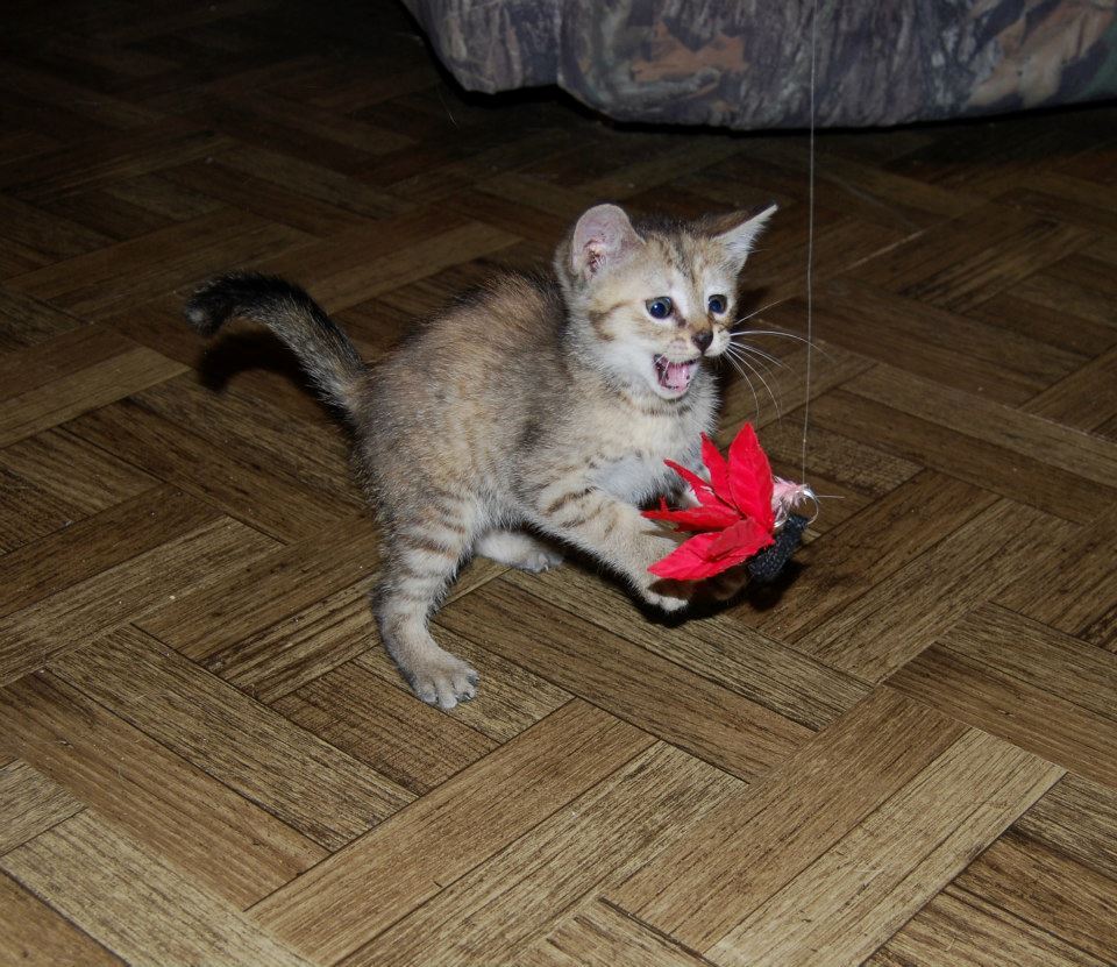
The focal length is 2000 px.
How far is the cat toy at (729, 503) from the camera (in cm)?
71.9
